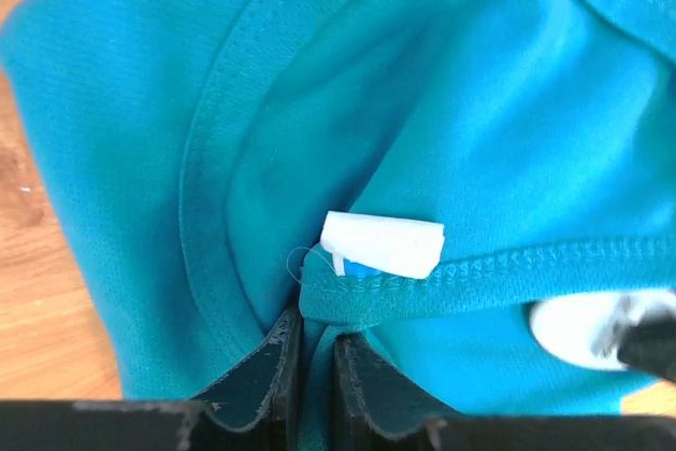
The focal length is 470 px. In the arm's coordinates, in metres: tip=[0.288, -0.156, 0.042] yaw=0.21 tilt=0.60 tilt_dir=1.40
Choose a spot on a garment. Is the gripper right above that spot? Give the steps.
Garment: pixel (542, 124)
Spot straight below the gripper: (295, 278)
Error right in the picture: about 0.045 m
Error up in the picture: about 0.061 m
Picture right, in the arm's axes = (cos(yaw), sin(yaw)) = (cos(0.21), sin(0.21)) = (0.978, 0.208)
Picture up, in the arm's axes = (-sin(yaw), cos(yaw)) = (-0.208, 0.978)
Move = error right * picture right + error up * picture up = 0.045 * (0.978, 0.208) + 0.061 * (-0.208, 0.978) = (0.031, 0.069) m
Goal = tip + move = (0.288, -0.156) + (0.031, 0.069) = (0.319, -0.087) m
Length of the move = sqrt(0.031^2 + 0.069^2) = 0.076 m
Lined up (within 0.02 m)? 0.076 >= 0.02, so no
